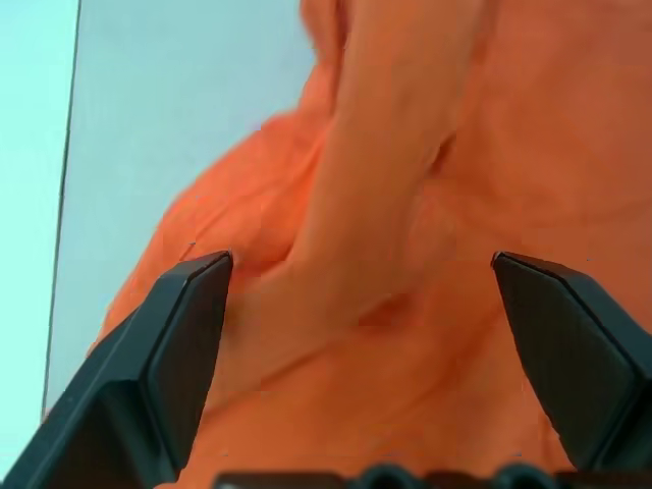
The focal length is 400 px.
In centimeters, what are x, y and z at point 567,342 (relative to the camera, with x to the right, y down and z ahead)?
(4.6, 1.9, 7.6)

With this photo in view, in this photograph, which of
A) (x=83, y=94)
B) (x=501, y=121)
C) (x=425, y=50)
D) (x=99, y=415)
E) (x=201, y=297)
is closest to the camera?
(x=99, y=415)

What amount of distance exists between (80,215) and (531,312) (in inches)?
10.54

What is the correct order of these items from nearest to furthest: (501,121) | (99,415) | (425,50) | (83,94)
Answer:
(99,415) → (425,50) → (501,121) → (83,94)

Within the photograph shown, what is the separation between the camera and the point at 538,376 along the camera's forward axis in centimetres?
8.7

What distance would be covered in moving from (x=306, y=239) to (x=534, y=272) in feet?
0.171

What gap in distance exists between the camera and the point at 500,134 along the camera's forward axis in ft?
0.583

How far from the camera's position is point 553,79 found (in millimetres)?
193

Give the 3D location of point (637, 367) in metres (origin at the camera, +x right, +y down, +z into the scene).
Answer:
(0.048, 0.020, 0.062)

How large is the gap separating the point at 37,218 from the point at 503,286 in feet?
0.952

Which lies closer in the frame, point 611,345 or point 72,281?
point 611,345

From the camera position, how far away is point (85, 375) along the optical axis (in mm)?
62

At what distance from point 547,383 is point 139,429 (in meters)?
0.078

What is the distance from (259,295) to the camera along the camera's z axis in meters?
0.100

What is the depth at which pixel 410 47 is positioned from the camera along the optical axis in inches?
4.28

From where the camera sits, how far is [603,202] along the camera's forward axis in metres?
0.166

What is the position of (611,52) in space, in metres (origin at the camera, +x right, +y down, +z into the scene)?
(0.139, -0.092, 0.194)

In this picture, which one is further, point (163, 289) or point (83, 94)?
point (83, 94)

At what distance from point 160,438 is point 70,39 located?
1.250ft

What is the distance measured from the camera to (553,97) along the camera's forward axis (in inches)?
7.53

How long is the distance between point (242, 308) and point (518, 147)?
144mm

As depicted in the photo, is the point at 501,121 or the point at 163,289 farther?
the point at 501,121

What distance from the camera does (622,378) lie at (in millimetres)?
63
